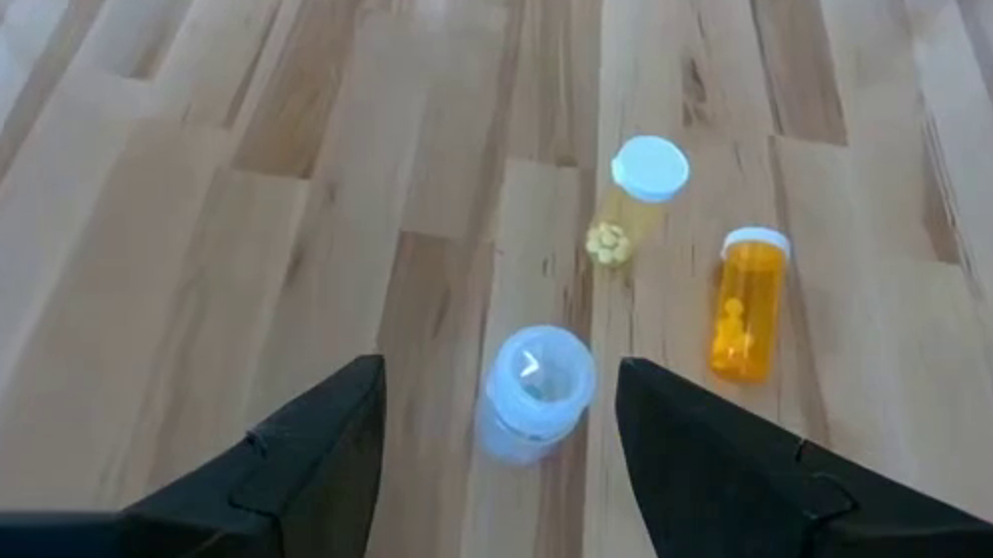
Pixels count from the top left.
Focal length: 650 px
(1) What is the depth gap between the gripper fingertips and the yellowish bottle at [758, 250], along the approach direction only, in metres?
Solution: 0.164 metres in the pointing direction.
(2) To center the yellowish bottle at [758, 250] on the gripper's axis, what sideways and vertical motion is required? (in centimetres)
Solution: It's 11.8 centimetres to the right and 2.7 centimetres down in the gripper's frame.
